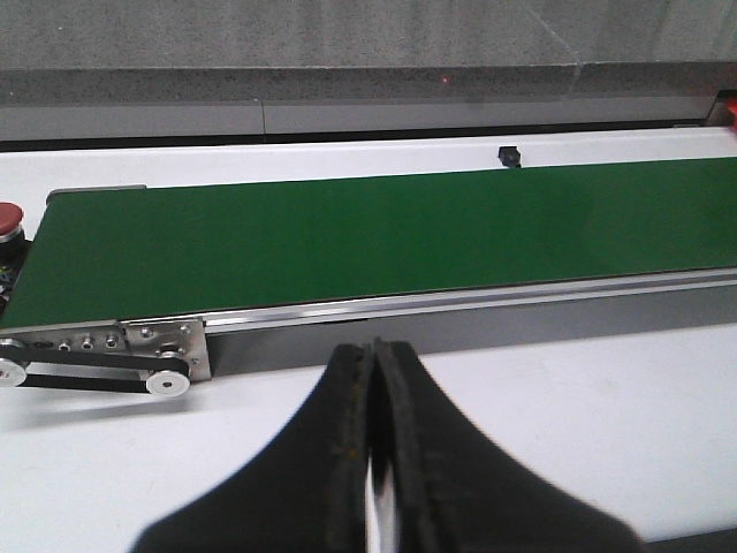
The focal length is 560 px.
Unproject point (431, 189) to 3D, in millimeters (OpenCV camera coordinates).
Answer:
(55, -55, 503)

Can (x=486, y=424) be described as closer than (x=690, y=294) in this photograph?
Yes

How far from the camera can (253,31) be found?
0.679 metres

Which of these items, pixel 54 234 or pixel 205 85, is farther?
pixel 205 85

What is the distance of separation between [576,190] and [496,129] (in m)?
0.234

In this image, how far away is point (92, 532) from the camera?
0.339 metres

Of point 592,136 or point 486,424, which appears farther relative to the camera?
point 592,136

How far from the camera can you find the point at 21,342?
360mm

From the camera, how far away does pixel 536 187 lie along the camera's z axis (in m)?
0.512

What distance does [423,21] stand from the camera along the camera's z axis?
738mm

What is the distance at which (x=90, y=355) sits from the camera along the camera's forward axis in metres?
0.364

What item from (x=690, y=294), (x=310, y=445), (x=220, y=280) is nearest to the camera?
(x=310, y=445)

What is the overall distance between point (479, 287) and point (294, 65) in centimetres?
34.8

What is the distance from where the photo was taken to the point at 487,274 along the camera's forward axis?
423 millimetres

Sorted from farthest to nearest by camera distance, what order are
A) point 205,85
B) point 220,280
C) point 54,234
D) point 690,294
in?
point 205,85
point 690,294
point 54,234
point 220,280

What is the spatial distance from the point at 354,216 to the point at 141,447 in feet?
0.757

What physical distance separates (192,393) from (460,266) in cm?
21.9

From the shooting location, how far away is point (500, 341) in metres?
0.466

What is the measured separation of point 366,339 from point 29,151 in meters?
0.460

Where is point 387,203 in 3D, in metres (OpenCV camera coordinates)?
(0.015, -0.041, 0.485)

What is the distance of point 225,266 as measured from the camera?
0.418 meters

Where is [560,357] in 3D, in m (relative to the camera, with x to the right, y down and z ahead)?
(0.153, 0.086, 0.455)

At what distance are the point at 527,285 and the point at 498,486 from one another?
1.213ft
